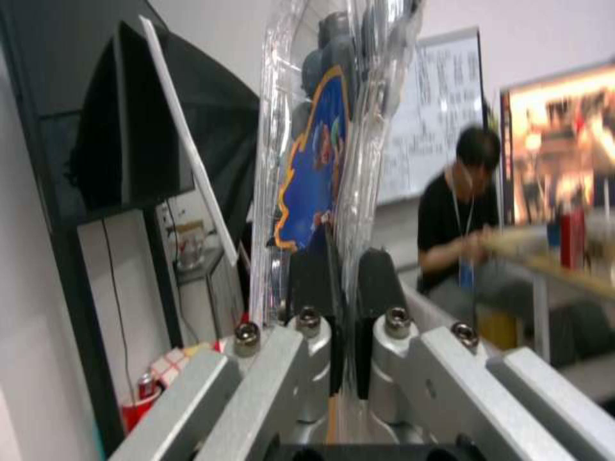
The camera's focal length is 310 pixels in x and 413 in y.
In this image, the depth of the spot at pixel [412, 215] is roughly 2.78 m.
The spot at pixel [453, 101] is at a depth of 2.42 m.
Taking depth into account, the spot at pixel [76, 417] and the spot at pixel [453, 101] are 2.64 m apart.
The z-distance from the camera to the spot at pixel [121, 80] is 0.94 m.
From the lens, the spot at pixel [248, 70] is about 2.39 m away.
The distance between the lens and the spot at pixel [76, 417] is 0.80 m.
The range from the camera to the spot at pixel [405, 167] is 2.50 m.
